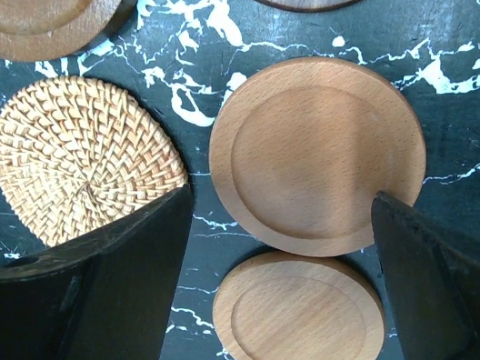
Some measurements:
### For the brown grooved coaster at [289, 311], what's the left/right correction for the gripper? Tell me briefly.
0.2 inches to the right or so.

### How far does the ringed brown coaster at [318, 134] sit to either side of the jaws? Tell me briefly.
Should be 0.6 inches to the right.

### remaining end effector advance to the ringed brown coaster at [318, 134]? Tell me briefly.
The ringed brown coaster at [318, 134]: 0.7 inches.

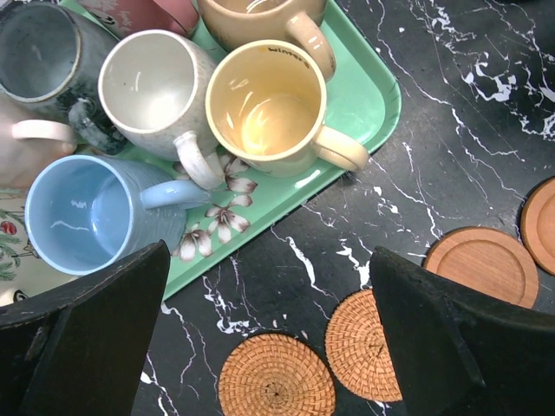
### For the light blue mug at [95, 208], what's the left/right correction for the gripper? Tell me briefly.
6.7 inches to the left or so.

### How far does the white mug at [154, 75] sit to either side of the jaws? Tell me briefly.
Should be 3.8 inches to the left.

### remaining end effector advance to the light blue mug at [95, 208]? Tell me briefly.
The light blue mug at [95, 208]: 5.1 inches.

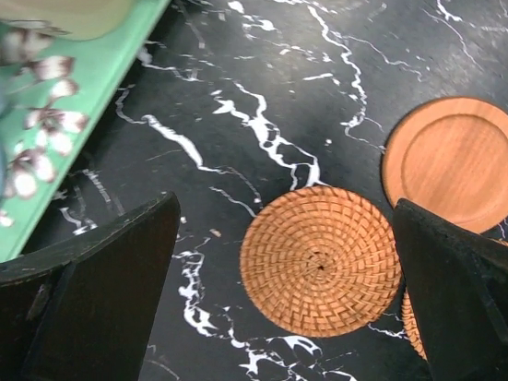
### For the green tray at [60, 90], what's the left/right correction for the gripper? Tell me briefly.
5.8 inches to the left or so.

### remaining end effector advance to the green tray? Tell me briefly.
The green tray: 4.0 inches.

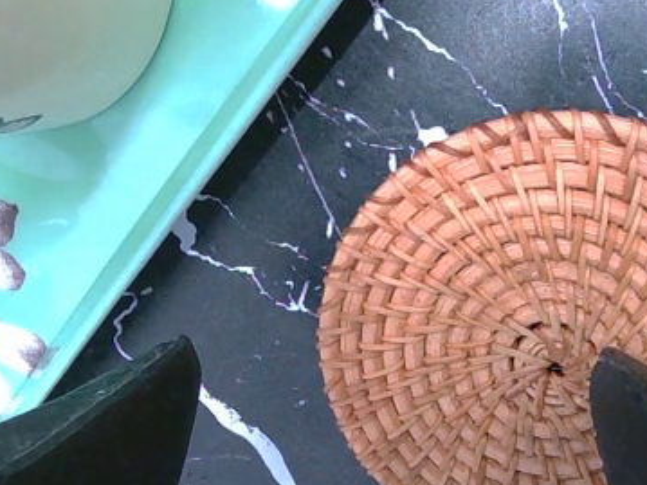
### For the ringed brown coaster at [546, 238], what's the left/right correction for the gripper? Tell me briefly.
1.2 inches to the right or so.

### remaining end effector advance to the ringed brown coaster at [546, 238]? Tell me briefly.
The ringed brown coaster at [546, 238]: 0.5 inches.

